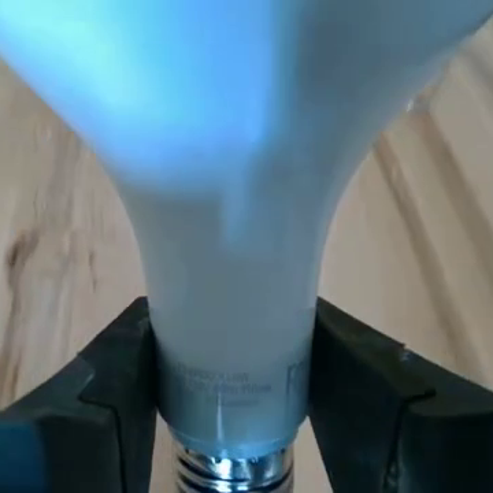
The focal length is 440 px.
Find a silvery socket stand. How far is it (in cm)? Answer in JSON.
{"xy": [206, 473], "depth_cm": 8.7}
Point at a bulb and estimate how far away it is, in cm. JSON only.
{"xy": [230, 97], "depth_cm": 5.7}
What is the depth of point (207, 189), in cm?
6.4
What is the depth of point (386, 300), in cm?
25.3
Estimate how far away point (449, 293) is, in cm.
25.3
